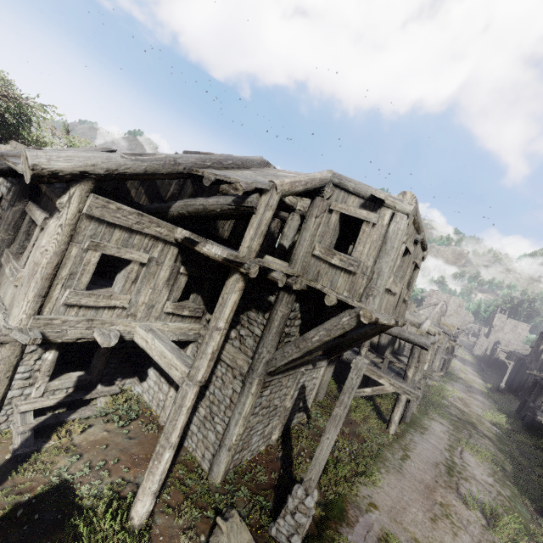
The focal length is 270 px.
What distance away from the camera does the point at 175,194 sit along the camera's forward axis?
1155 cm

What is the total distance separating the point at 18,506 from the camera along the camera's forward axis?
19.2ft

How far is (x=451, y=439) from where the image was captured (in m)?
14.7

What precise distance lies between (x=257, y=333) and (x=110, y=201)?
16.1 ft

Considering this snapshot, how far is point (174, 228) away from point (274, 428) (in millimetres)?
7604

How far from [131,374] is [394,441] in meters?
11.8

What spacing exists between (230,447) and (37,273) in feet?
20.7

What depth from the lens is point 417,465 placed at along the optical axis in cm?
1098

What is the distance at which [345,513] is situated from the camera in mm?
7754

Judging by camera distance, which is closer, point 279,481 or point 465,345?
point 279,481

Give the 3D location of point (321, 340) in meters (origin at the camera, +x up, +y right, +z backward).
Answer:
(-1.76, 1.26, -6.89)

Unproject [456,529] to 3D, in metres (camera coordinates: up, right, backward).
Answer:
(-8.10, 5.81, -8.52)

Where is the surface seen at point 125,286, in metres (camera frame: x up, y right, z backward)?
(-0.36, -3.51, -6.55)

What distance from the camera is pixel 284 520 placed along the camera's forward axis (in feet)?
21.8

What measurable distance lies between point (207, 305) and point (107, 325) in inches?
118

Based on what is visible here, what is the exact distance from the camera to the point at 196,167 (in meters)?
6.77

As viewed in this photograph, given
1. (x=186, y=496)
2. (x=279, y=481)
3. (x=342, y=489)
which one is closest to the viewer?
(x=186, y=496)

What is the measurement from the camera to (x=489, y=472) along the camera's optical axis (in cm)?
1269

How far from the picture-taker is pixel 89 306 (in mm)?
6125

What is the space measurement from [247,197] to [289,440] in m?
8.92

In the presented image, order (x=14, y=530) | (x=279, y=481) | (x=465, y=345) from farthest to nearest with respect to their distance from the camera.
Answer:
(x=465, y=345)
(x=279, y=481)
(x=14, y=530)

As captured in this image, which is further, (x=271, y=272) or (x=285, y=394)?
(x=285, y=394)

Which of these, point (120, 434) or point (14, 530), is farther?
point (120, 434)
